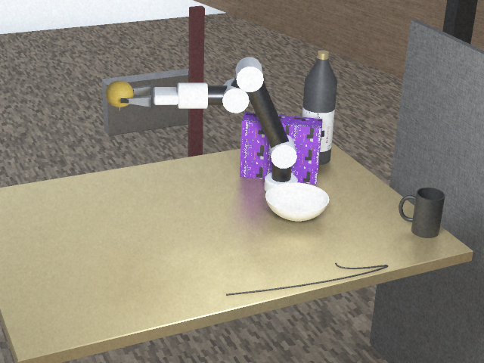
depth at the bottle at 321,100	2.26 metres
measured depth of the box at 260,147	2.22 metres
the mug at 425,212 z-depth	1.99 metres
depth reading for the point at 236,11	6.64 metres
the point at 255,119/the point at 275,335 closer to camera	The point at 255,119
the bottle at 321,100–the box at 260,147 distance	0.21 metres
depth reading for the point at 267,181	2.18 metres
